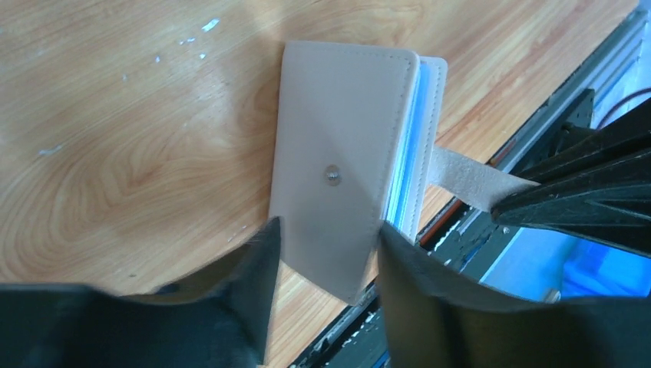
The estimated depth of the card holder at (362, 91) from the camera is 13.3 centimetres.
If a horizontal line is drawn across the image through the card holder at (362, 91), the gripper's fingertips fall below it.
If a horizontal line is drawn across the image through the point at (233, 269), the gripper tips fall above it.
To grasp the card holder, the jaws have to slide right.
